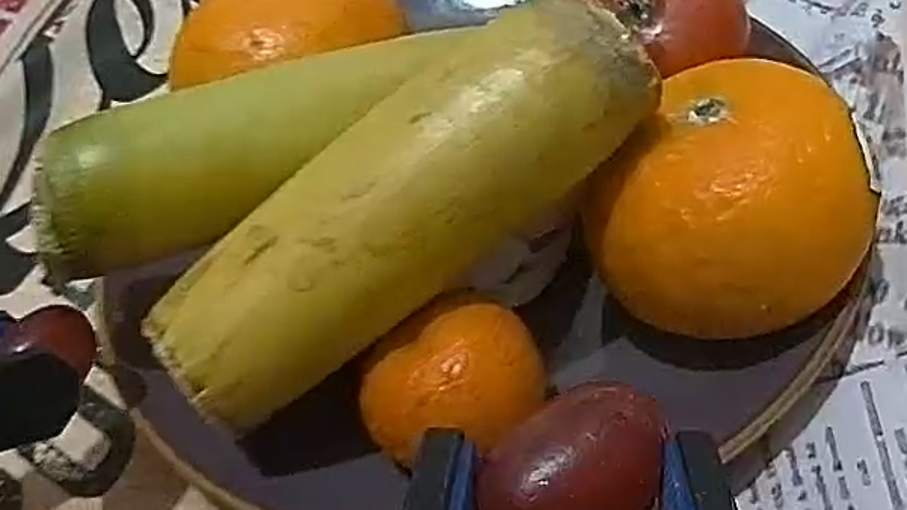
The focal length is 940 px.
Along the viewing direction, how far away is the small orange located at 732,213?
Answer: 6.8 in
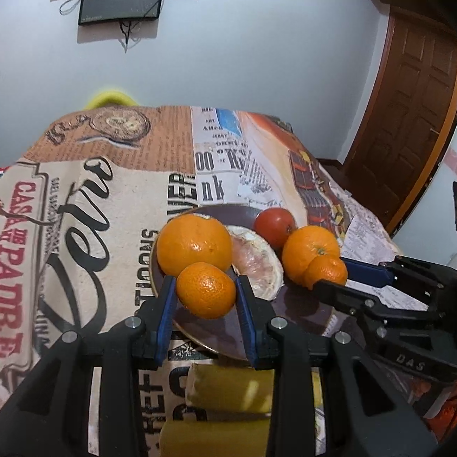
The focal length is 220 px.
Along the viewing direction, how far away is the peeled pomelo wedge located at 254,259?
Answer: 8.3 in
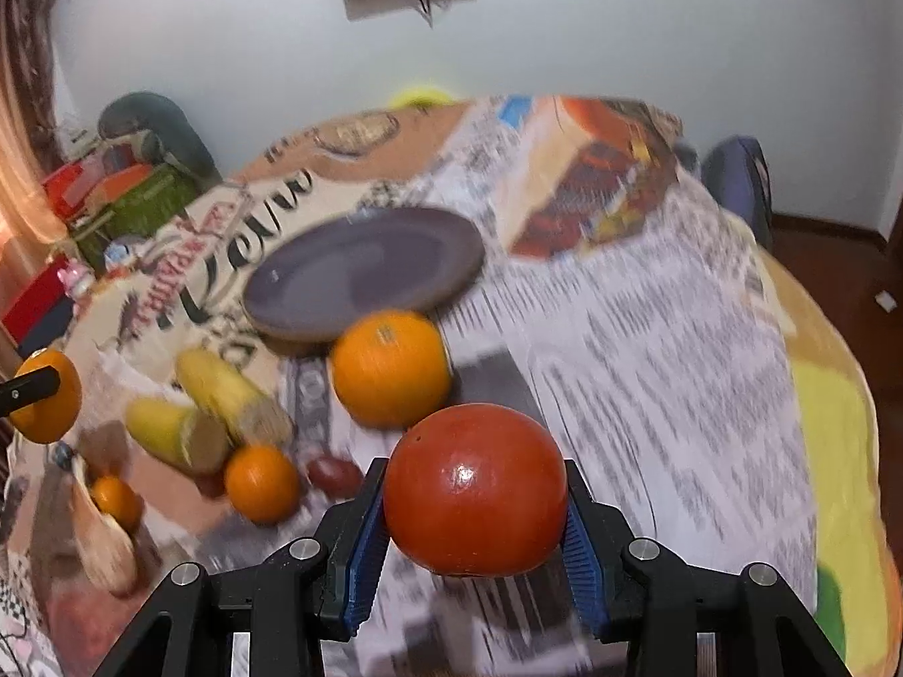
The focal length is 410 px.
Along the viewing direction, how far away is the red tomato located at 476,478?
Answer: 3.5 in
